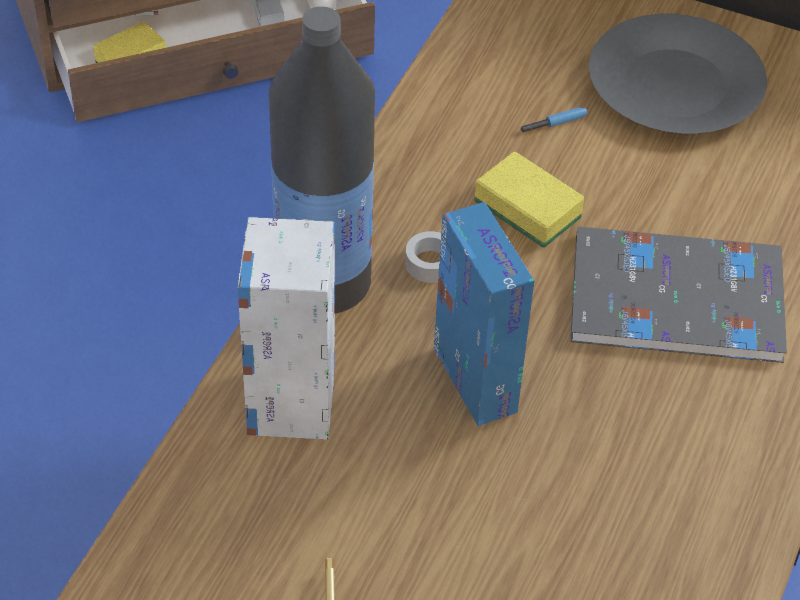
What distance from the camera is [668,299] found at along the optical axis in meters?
1.610

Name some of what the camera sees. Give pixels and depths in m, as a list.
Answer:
- book (678,294): 1.614 m
- plate (678,73): 1.827 m

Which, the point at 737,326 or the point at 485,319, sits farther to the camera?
the point at 737,326

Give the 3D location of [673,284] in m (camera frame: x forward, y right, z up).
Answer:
(1.622, 0.251, 0.014)

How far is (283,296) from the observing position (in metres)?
1.375

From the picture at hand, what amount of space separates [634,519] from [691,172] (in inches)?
16.48

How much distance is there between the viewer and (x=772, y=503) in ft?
4.869

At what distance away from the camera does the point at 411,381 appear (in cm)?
155.9

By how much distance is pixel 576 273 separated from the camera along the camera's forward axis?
162.8cm

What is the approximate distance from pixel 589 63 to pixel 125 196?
137.0 cm

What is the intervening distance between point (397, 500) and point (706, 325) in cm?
33.4

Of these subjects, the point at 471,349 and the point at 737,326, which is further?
the point at 737,326

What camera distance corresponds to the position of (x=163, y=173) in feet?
9.994

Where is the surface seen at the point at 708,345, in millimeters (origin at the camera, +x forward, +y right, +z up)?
(1576, 275, -41)

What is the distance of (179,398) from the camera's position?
2.730 metres

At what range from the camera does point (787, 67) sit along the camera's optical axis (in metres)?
1.843

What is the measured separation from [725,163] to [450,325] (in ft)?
1.293

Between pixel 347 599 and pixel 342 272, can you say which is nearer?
pixel 347 599
